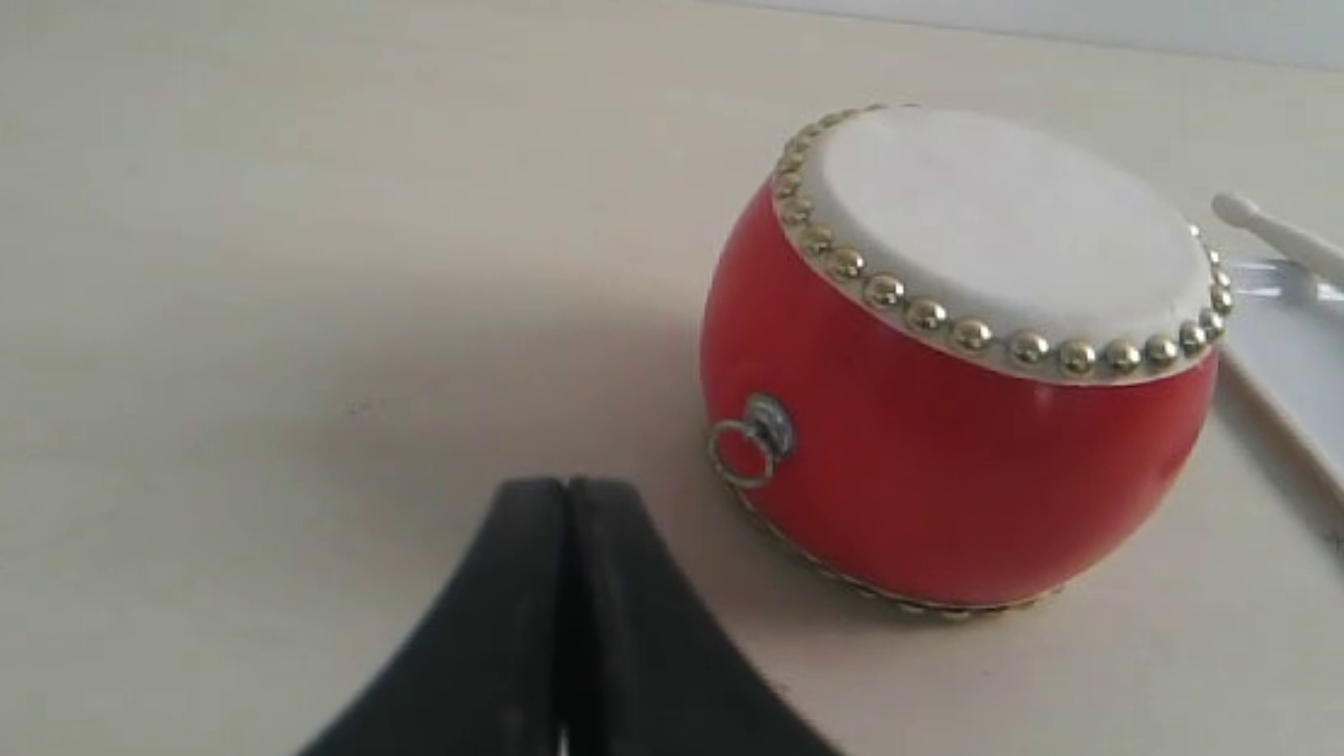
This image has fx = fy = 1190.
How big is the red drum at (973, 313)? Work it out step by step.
Real size ≈ 14.2 cm
Edges: (851, 581), (1054, 139)
Apparent size = √((1054 − 851)² + (581 − 139)²) = 486 px
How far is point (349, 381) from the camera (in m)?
0.39
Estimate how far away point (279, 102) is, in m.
0.53
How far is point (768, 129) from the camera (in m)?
0.57
